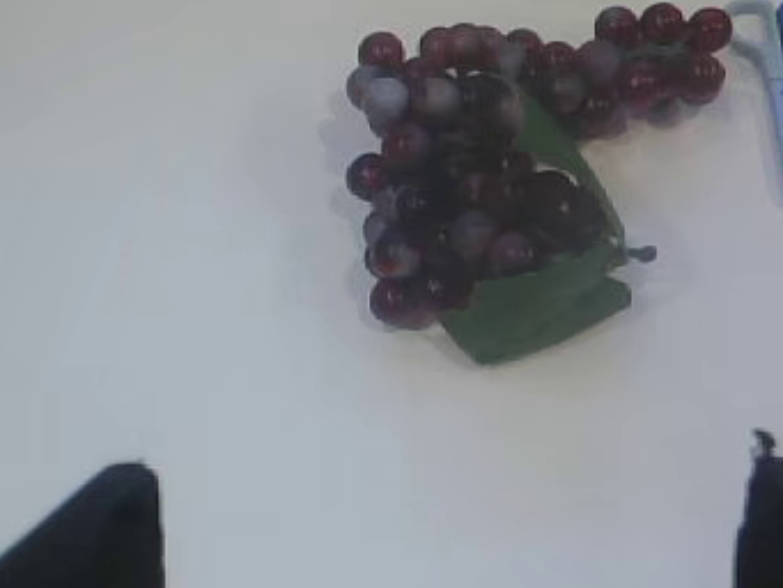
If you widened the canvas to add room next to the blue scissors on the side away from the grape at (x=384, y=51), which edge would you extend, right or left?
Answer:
right
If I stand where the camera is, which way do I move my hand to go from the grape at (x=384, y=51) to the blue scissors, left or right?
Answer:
right
